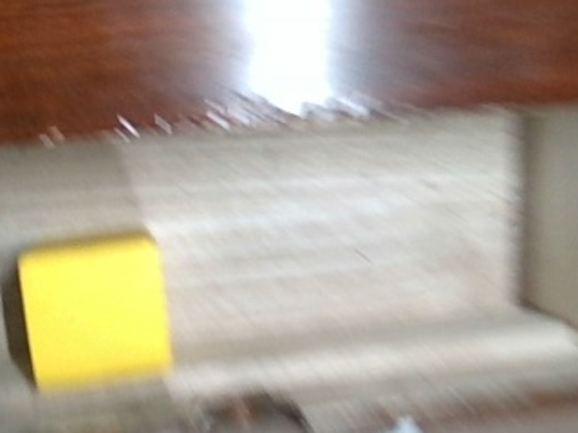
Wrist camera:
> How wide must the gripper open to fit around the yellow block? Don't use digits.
Five centimetres.
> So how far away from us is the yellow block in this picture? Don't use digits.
Twenty-seven centimetres.
